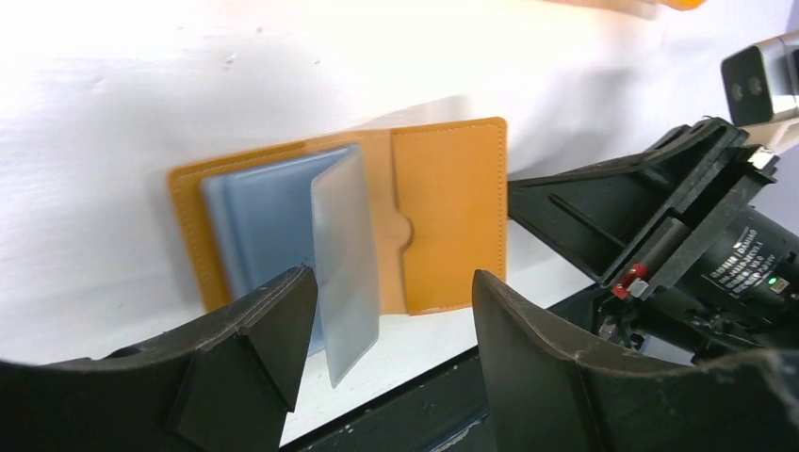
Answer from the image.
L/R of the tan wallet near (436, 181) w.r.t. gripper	right
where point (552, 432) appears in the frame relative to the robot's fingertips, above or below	below
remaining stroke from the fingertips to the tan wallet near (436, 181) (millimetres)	63
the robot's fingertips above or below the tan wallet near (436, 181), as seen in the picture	below
